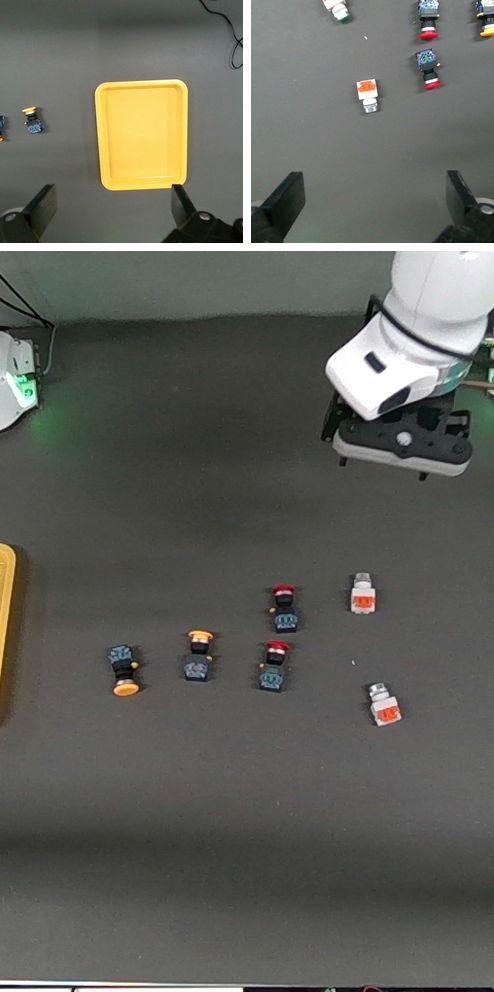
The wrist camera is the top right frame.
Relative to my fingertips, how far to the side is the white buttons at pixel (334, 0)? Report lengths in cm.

Estimate: 9.7 centimetres to the left.

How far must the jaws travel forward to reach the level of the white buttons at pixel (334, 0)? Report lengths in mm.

310 millimetres ahead.

